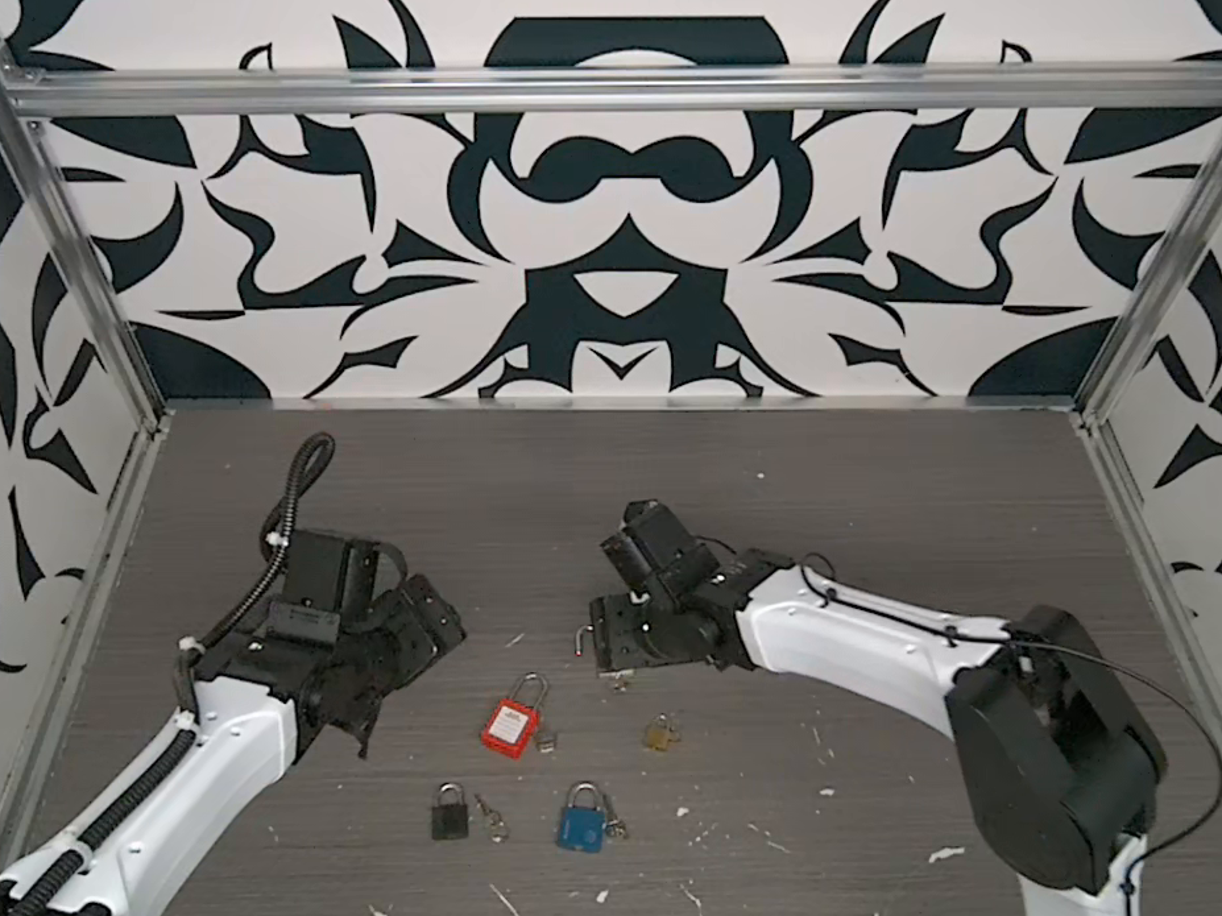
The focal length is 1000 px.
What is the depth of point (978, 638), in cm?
56.7
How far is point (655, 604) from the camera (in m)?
0.822
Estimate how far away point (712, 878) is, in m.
0.876
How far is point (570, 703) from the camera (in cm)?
98.8
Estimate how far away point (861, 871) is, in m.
0.883
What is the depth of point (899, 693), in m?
0.581
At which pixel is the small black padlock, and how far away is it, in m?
(448, 816), 0.901 m
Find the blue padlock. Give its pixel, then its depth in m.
(583, 823), 0.905 m
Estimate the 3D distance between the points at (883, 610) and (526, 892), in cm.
43.5
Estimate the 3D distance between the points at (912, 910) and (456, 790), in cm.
41.3
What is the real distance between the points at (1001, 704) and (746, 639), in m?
0.201
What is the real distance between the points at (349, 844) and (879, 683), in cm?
52.3
